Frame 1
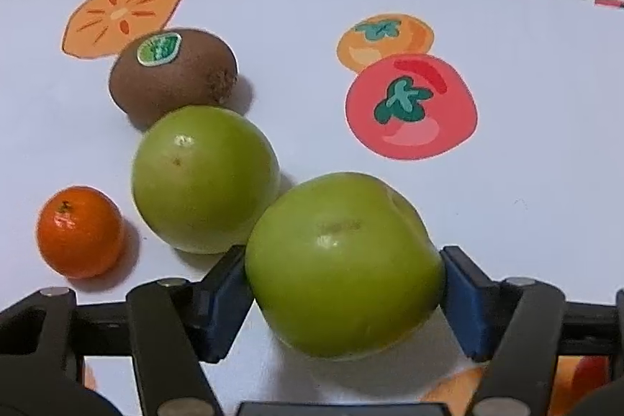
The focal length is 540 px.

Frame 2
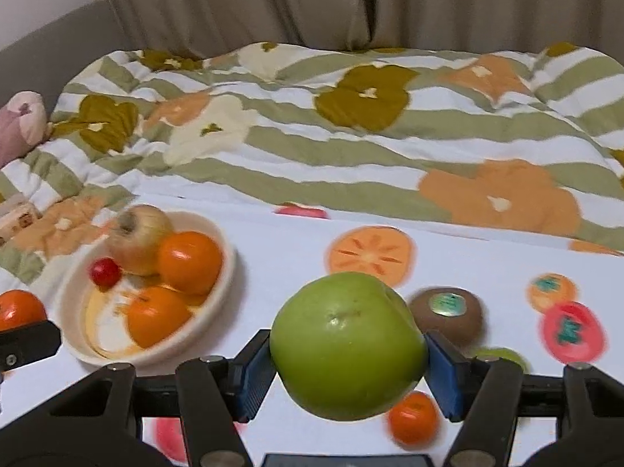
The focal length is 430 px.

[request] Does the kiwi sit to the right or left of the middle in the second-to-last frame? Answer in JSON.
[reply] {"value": "left"}
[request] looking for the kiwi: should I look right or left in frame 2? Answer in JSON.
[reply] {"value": "right"}
